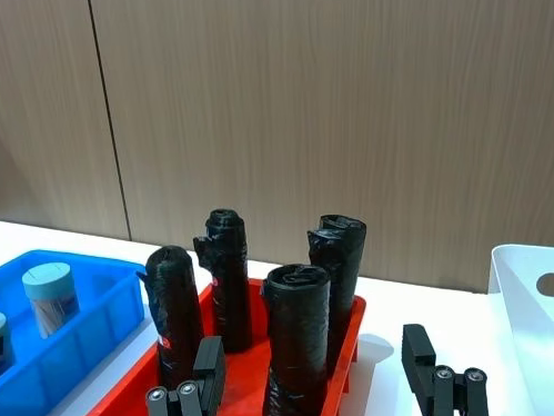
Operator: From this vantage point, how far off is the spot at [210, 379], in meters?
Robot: 0.145 meters
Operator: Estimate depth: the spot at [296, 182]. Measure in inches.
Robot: 24.9 inches
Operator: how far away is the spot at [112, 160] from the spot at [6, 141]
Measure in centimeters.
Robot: 22.6 centimeters
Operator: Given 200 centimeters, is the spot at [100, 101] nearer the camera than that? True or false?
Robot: true
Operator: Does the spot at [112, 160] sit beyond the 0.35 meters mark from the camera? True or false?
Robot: true
